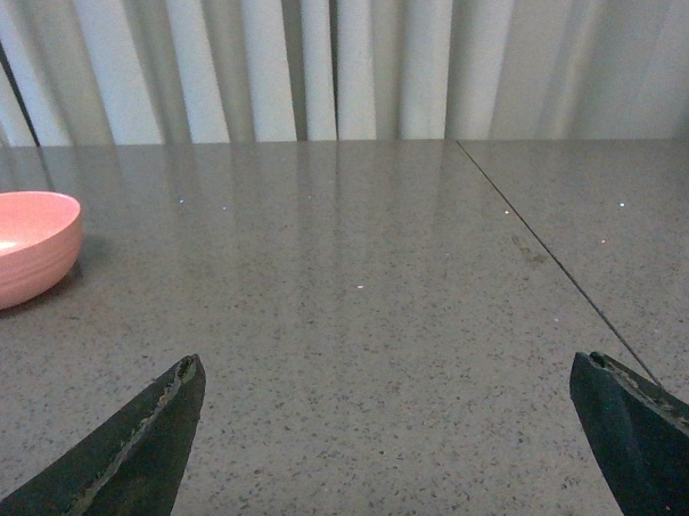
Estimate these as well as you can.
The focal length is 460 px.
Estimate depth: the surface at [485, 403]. 24.8 centimeters, roughly.
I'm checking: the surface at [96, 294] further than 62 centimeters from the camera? Nope.
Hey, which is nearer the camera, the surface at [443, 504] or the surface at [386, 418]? The surface at [443, 504], I think.
